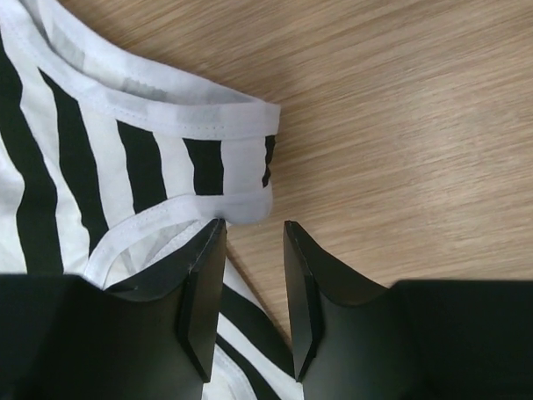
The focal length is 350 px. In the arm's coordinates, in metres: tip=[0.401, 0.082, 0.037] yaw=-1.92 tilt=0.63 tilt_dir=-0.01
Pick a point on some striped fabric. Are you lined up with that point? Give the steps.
Striped fabric: at (111, 151)
Going straight down, the gripper lands at: (257, 221)
Error right in the image ≈ -0.073 m
Error up in the image ≈ 0.029 m
Image right, in the arm's axes = (cos(yaw), sin(yaw)) = (cos(-1.92), sin(-1.92)) = (-0.342, -0.940)
Image up, in the arm's axes = (-sin(yaw), cos(yaw)) = (0.940, -0.342)
Move = error right · image right + error up · image up = -0.073 · (-0.342, -0.940) + 0.029 · (0.940, -0.342) = (0.052, 0.059) m
Goal = tip + move = (0.401, 0.082) + (0.052, 0.059) = (0.453, 0.141) m
Length of the move = √(0.052² + 0.059²) = 0.079 m
Lined up (within 0.02 m)? 0.079 ≥ 0.02, so no
